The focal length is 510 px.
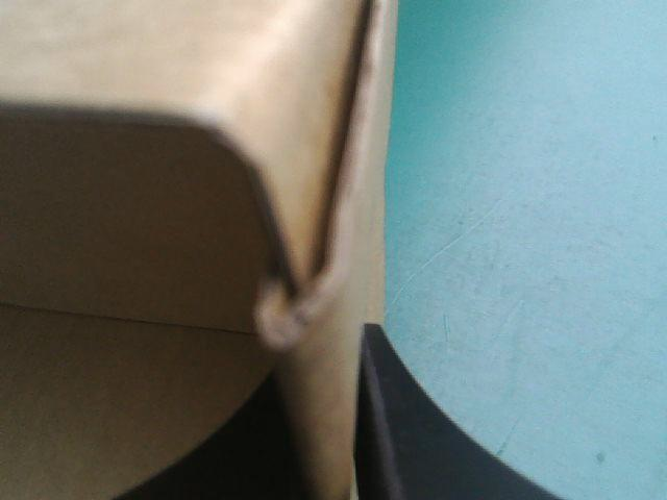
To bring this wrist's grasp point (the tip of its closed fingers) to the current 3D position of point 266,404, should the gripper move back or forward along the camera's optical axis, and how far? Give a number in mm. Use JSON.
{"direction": "back", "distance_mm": 39}

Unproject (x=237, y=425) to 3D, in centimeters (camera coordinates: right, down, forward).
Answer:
(-1.4, 3.0, 7.7)

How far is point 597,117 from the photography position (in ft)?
0.961

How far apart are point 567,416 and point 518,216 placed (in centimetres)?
9.7

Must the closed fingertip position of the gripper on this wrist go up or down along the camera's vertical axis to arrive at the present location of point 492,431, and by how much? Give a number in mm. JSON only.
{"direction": "down", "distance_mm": 52}

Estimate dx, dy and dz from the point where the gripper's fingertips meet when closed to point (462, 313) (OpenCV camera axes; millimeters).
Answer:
(59, 8, 117)

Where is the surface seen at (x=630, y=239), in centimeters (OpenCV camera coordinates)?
(14.4, 0.6, 25.1)

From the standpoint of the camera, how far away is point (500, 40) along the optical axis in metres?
0.333

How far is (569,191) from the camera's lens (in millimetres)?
269

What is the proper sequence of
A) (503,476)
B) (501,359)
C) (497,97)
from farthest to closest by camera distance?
(497,97) > (501,359) > (503,476)

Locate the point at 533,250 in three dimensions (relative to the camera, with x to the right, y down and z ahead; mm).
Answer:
(98, 12, 253)

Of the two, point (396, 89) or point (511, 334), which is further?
point (396, 89)

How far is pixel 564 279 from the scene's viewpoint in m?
0.243

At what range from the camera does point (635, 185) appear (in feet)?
0.875

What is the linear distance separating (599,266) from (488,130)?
9.6cm

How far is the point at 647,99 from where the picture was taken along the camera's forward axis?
0.297 metres

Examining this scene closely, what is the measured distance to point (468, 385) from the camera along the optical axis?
222 mm

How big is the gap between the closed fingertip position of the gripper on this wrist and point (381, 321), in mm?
113

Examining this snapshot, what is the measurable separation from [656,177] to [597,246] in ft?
0.181

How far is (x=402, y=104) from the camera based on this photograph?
311 mm

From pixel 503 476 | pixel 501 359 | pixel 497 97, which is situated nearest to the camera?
pixel 503 476

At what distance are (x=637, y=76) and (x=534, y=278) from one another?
15.4 centimetres

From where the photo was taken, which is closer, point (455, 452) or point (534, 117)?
point (455, 452)

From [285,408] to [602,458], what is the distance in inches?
7.00

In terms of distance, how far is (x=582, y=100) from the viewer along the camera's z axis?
11.82 inches

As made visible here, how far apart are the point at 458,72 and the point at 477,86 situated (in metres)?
0.017

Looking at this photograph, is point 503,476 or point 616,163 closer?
point 503,476
